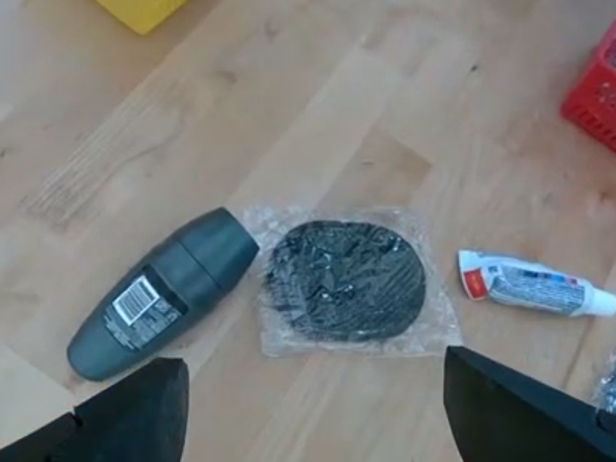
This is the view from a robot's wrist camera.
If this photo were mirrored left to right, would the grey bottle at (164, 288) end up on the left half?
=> No
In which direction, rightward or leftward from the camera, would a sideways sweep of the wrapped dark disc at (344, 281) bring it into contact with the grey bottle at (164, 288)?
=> Leftward
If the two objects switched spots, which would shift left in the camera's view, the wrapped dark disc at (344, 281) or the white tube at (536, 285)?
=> The white tube
